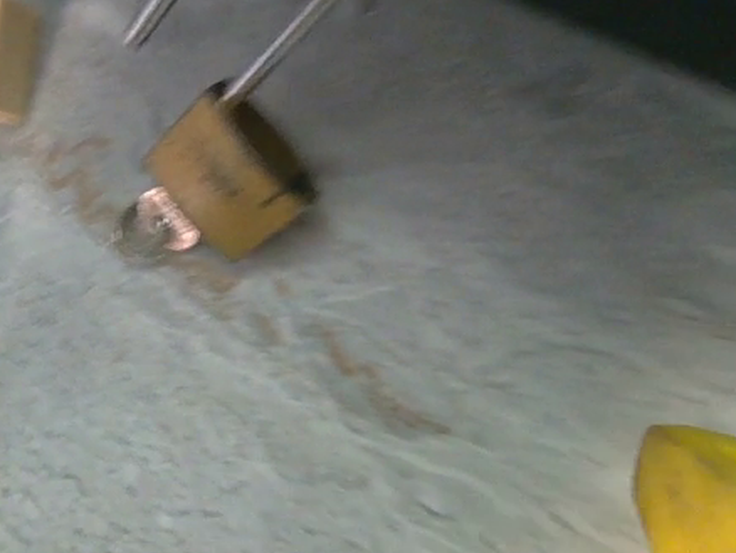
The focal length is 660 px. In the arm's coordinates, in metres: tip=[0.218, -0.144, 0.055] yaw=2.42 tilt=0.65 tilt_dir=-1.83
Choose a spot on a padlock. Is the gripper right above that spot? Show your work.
Padlock: pixel (232, 175)
Where the gripper would land: (378, 418)
Offset right in the picture: about -0.023 m
Offset up in the picture: about 0.048 m
Picture right, in the arm's axes = (cos(yaw), sin(yaw)) = (cos(2.42), sin(2.42)) = (-0.751, 0.661)
Picture up, in the arm's axes = (-sin(yaw), cos(yaw)) = (-0.661, -0.751)
Move = offset right * picture right + offset up * picture up = -0.023 * (-0.751, 0.661) + 0.048 * (-0.661, -0.751) = (-0.014, -0.051) m
Target = tip + move = (0.218, -0.144) + (-0.014, -0.051) = (0.204, -0.195) m
Length of the move = sqrt((-0.014)^2 + (-0.051)^2) = 0.053 m
Lined up (within 0.02 m)? 0.053 >= 0.02, so no
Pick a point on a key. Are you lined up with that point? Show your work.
Key: pixel (153, 224)
Where the gripper would land: (378, 418)
Offset right in the picture: about -0.054 m
Offset up in the picture: about 0.042 m
Picture right, in the arm's axes = (cos(yaw), sin(yaw)) = (cos(2.42), sin(2.42)) = (-0.751, 0.661)
Picture up, in the arm's axes = (-sin(yaw), cos(yaw)) = (-0.661, -0.751)
Move = offset right * picture right + offset up * picture up = -0.054 * (-0.751, 0.661) + 0.042 * (-0.661, -0.751) = (0.013, -0.067) m
Target = tip + move = (0.218, -0.144) + (0.013, -0.067) = (0.231, -0.211) m
Length of the move = sqrt(0.013^2 + (-0.067)^2) = 0.068 m
Lined up (within 0.02 m)? 0.068 >= 0.02, so no
